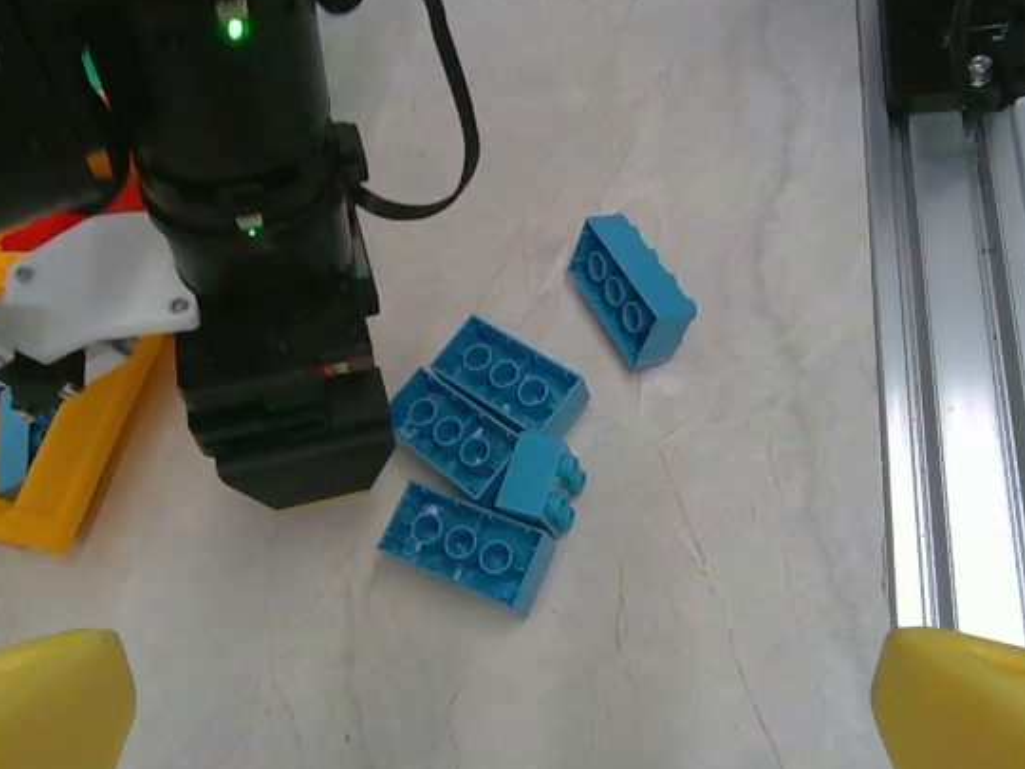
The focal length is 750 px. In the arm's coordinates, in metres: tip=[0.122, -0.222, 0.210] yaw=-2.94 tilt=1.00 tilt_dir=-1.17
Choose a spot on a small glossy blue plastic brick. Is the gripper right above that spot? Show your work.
Small glossy blue plastic brick: at (483, 551)
Spot straight below the gripper: (667, 755)
Gap right in the picture: about -0.059 m
Gap up in the picture: about 0.071 m
Picture right, in the arm's axes = (cos(yaw), sin(yaw)) = (cos(-2.94), sin(-2.94)) = (-0.980, -0.200)
Picture up, in the arm's axes = (-sin(yaw), cos(yaw)) = (0.200, -0.980)
Move = gap right * picture right + gap up * picture up = -0.059 * (-0.980, -0.200) + 0.071 * (0.200, -0.980) = (0.072, -0.058) m
Target = tip + move = (0.122, -0.222) + (0.072, -0.058) = (0.194, -0.280) m
Distance to move = sqrt(0.072^2 + (-0.058)^2) = 0.092 m
Lined up (within 0.02 m)? 0.092 >= 0.02, so no
